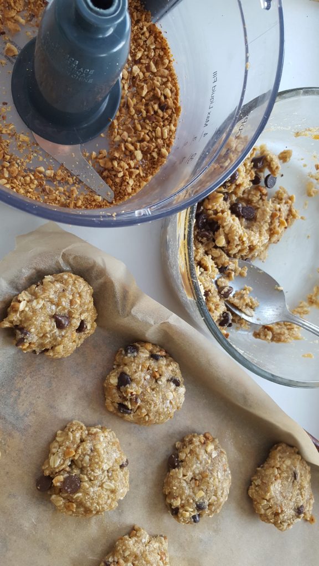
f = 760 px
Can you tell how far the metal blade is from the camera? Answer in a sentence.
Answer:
I'd estimate 18.6 inches.
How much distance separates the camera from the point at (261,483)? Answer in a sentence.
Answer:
I'd say 20.8 inches.
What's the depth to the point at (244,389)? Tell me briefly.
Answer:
20.5 inches or so.
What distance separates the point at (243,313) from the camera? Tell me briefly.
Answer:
Roughly 21.0 inches.
